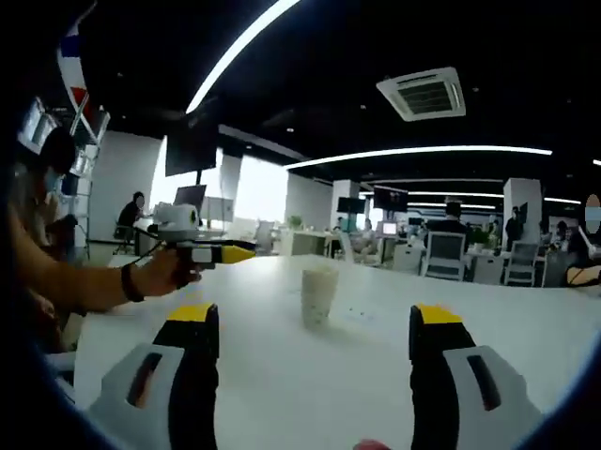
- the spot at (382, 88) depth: 1889 millimetres
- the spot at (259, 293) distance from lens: 534 millimetres
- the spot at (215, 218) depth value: 4423 millimetres
